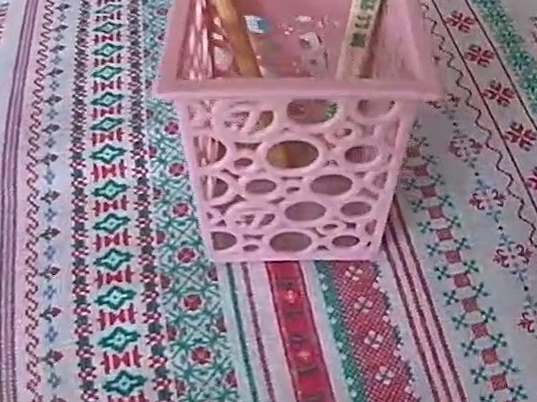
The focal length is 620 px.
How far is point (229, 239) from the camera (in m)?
0.226
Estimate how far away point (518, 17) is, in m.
0.338
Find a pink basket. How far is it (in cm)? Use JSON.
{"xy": [314, 204], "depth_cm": 21.1}
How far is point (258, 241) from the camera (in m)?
0.230
